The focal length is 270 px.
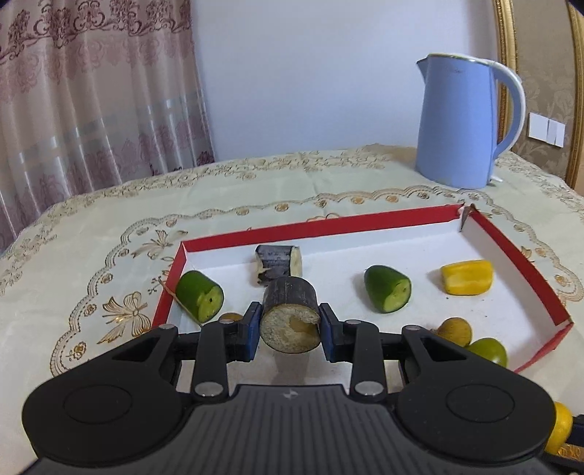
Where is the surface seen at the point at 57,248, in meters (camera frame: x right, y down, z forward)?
(-0.395, 0.009, 0.339)

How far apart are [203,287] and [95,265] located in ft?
0.689

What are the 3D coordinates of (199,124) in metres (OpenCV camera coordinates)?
(-0.431, -0.562, 1.160)

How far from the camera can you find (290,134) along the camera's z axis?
1.132 meters

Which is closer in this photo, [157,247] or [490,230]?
[490,230]

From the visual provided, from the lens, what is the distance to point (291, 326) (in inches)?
5.12

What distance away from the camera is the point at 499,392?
47 millimetres

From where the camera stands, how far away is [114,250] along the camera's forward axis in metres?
0.318

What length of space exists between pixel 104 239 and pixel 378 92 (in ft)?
3.409

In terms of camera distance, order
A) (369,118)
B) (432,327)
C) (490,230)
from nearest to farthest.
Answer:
1. (432,327)
2. (490,230)
3. (369,118)

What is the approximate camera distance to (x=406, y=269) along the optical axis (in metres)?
0.241

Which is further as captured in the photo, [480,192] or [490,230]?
[480,192]

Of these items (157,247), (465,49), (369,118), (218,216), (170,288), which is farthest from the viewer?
(369,118)

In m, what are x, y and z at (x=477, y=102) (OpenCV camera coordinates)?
(0.303, -0.227, 0.320)

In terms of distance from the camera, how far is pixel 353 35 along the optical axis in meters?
0.802

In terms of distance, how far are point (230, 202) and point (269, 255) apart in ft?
0.672

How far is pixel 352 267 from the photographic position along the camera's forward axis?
250 millimetres

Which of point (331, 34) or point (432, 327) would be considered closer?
point (432, 327)

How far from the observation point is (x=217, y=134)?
121.4 centimetres

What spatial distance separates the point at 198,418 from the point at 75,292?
30.9cm

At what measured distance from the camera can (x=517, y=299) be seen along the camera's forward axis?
7.35 inches

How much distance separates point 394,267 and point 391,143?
959 millimetres

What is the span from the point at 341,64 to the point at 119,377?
1145 millimetres
